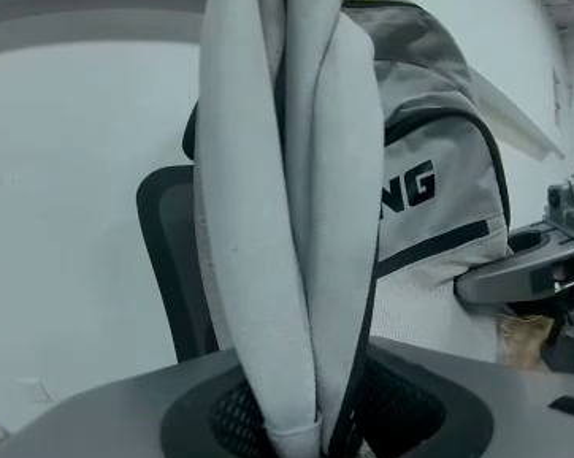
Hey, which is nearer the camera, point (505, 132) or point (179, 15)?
point (179, 15)
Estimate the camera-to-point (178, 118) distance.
53 centimetres
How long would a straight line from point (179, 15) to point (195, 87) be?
22 centimetres
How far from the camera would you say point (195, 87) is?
53 centimetres
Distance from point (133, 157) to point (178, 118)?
14 centimetres
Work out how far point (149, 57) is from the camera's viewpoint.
48 centimetres
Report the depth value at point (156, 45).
48 centimetres
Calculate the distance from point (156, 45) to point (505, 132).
194 centimetres
